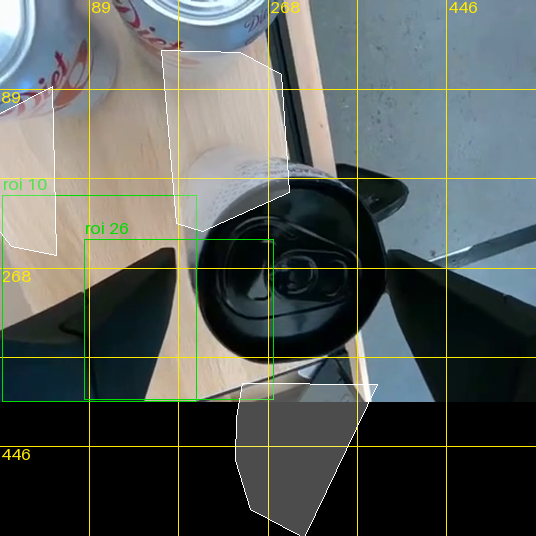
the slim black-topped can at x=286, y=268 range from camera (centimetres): 9.5
